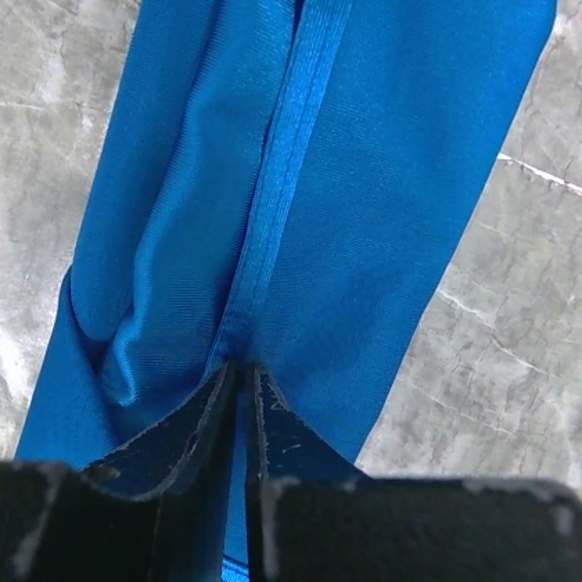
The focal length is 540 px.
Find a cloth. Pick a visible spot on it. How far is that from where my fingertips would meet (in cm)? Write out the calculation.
Where the fingertips would meet: at (239, 375), depth ≈ 14.9 cm
Cloth: at (305, 137), depth ≈ 12.8 cm
Forward = object depth - fingertip depth = 12.8 - 14.9 = -2.1 cm
Right of the fingertips ≈ 1.6 cm
Down from the fingertips ≈ -5.9 cm
Total distance = √(forward² + right² + down²) = √((-2.1)² + 1.6² + (-5.9)²) = 6.5 cm
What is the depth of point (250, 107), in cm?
12.4
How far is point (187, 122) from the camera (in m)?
0.12
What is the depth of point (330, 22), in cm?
12.0
